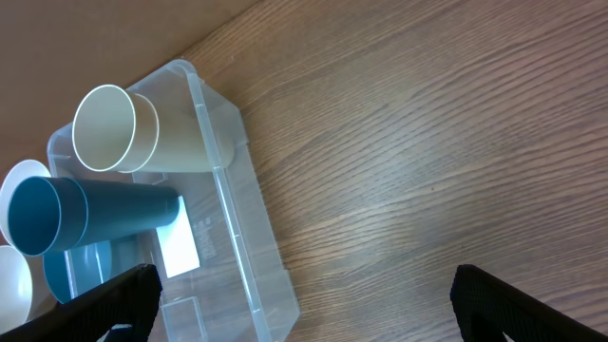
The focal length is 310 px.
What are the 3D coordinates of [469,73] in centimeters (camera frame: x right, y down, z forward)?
(21.4, -12.2, 38.8)

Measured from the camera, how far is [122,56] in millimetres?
510

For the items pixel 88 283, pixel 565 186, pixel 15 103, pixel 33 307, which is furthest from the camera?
pixel 33 307

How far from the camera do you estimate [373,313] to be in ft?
1.332

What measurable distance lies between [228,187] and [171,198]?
210 millimetres

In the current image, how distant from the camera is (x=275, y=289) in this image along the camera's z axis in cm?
41.7

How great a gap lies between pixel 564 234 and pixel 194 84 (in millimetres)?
460

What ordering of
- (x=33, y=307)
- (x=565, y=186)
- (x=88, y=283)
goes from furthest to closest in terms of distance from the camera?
(x=33, y=307)
(x=88, y=283)
(x=565, y=186)

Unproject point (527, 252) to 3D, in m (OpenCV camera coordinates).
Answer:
(0.261, 0.095, 0.352)

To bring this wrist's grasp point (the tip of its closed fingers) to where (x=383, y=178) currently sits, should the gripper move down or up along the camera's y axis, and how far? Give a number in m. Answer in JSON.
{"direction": "up", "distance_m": 0.023}

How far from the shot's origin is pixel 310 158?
0.453m

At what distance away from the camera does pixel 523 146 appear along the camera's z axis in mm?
362

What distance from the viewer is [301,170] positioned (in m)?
0.457

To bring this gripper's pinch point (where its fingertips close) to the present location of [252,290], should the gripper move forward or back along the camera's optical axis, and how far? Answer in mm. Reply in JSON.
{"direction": "forward", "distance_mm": 231}

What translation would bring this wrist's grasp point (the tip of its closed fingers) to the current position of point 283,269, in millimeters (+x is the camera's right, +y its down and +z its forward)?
(-26, 111, 357)

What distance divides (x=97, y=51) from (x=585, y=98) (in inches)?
26.25

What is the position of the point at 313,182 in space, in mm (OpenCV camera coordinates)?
(18, 19, 449)

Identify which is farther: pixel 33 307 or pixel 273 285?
pixel 33 307

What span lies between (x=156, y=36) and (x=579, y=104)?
589 mm

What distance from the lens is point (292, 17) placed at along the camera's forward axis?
18.98 inches

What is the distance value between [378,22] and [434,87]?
0.409 ft

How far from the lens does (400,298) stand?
0.396 m

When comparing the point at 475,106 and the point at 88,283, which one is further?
the point at 88,283

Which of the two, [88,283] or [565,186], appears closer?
[565,186]

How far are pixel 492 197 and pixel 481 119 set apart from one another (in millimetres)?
97

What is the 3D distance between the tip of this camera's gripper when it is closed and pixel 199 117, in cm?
30.7

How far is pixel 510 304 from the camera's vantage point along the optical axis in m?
0.069
